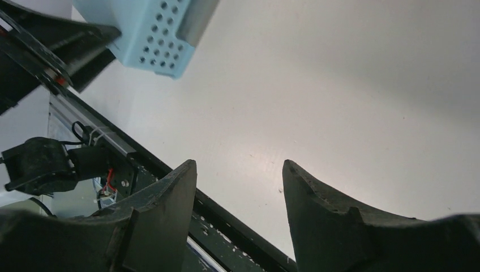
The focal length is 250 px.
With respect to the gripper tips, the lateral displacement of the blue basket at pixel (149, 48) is 11.6 cm left.
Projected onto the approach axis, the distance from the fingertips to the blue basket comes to 19.9 cm.
